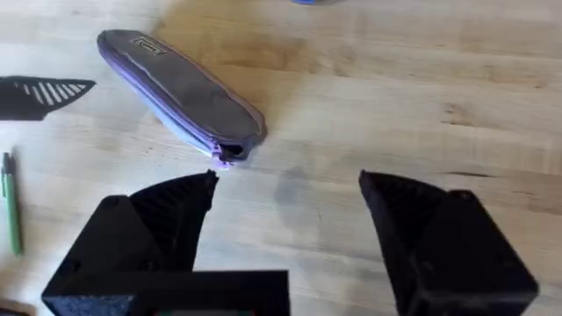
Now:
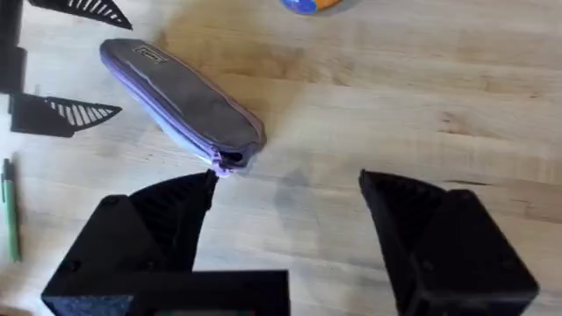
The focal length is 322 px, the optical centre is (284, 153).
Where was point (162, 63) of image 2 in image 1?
[160, 55]
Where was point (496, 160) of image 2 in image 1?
[499, 151]
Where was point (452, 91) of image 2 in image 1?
[455, 82]
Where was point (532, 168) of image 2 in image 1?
[536, 160]
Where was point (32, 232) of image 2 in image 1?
[33, 226]
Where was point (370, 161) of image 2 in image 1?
[371, 153]
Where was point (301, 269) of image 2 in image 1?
[302, 262]
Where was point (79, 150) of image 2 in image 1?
[78, 144]
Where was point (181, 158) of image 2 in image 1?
[181, 151]
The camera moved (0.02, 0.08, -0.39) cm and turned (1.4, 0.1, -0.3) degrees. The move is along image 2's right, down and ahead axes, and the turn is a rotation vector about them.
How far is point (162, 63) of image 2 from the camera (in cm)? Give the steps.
In image 1: (160, 55)
Lens distortion: small
Without the rotation = (160, 55) rotated by (-1.4, -0.1, 0.3) degrees = (161, 63)
Disparity in x = 161 - 162 = -1 px, too small to triangulate
Depth ~ 38.4 cm
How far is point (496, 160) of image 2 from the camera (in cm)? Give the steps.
In image 1: (499, 151)
Lens distortion: small
Without the rotation = (499, 151) rotated by (-1.4, -0.1, 0.3) degrees = (498, 160)
Disparity in x = 498 - 496 = 2 px, too small to triangulate
Depth ~ 39.0 cm
